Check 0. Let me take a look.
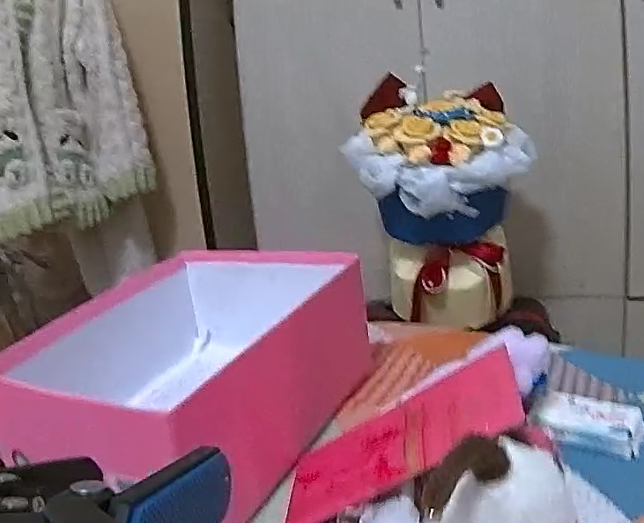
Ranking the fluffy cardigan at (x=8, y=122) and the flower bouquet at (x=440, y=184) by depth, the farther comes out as the fluffy cardigan.
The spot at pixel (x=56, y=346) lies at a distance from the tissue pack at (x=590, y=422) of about 43.2 cm.
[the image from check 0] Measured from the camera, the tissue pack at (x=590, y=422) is 44.3 cm away.
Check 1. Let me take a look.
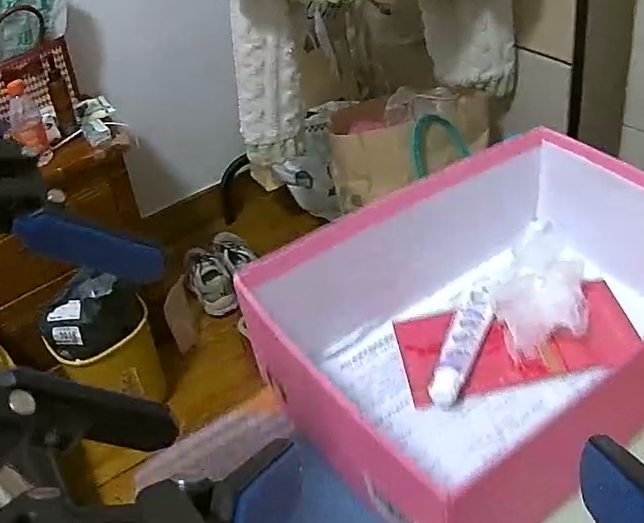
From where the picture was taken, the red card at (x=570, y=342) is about 45.7 cm away.
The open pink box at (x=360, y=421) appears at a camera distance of 30.7 cm.
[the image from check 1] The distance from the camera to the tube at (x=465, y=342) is 46.0 cm.
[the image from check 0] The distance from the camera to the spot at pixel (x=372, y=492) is 37.8 cm.
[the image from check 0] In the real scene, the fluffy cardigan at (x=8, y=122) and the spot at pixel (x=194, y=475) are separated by 116.8 cm, point to point.
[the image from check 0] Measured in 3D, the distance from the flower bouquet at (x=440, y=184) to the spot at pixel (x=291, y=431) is 50.0 cm.
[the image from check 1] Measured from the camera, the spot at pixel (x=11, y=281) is 123.0 cm away.
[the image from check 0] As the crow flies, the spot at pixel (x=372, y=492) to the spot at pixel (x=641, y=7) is 97.0 cm.
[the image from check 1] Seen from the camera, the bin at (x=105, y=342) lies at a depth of 119.9 cm.
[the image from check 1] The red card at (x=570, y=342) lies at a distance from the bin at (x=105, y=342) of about 95.8 cm.
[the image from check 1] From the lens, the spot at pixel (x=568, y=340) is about 45.9 cm away.
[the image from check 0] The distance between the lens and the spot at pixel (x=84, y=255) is 142.2 cm.
